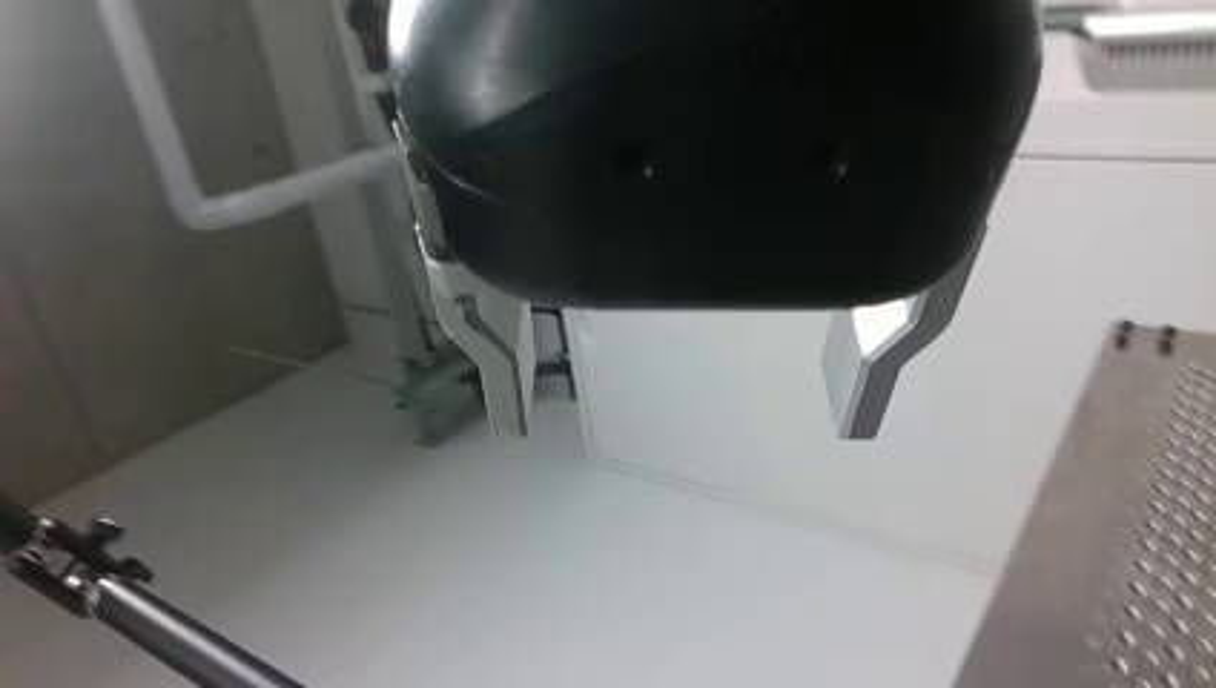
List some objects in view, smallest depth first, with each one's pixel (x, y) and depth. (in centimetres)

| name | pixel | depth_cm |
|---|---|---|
| perforated metal plate | [1111, 574] | 46.5 |
| black metal rod | [193, 652] | 53.2 |
| black metal rod | [18, 526] | 58.4 |
| white cabinet | [1091, 233] | 113.3 |
| white pipe | [164, 121] | 139.5 |

